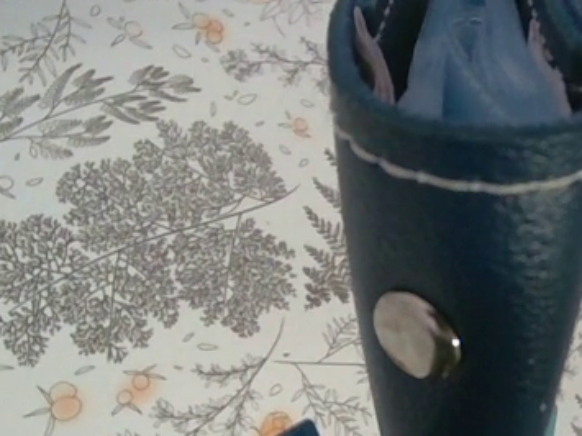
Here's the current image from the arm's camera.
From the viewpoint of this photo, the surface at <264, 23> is 402 millimeters away.
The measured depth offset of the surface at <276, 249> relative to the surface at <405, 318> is 317 millimeters.
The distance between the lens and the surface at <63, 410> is 301 millimeters.
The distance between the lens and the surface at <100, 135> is 341 millimeters.
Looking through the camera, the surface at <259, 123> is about 382 millimeters away.
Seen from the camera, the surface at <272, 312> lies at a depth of 356 millimeters.
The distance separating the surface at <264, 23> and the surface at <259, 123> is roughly 60 millimeters.
